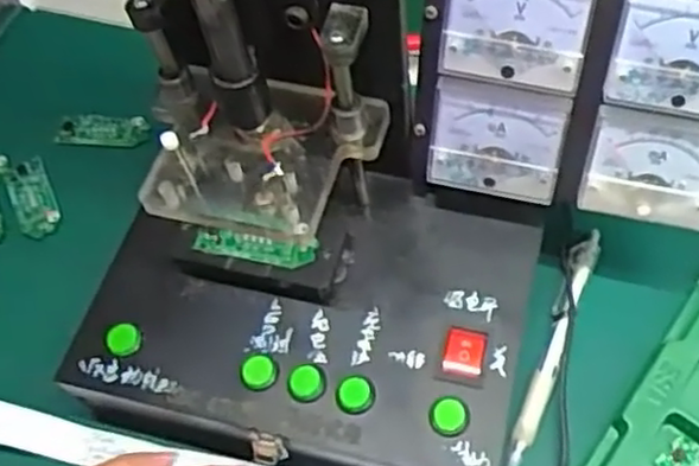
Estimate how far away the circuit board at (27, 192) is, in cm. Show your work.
Edges: (4, 156), (35, 239)
True size ≈ 5.6 cm
Size in pixels = sqrt((35 - 4)^2 + (239 - 156)^2) = 89 px
Focal length ≈ 800 px
Depth = focal length * true size / size in pixels = 800 * 5.6 / 89 = 50.3 cm
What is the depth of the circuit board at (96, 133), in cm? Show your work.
Edges: (57, 128), (149, 133)
True size ≈ 6.1 cm
Size in pixels = sqrt((149 - 57)^2 + (133 - 128)^2) = 92 px
Depth = focal length * true size / size in pixels = 800 * 6.1 / 92 = 53.0 cm
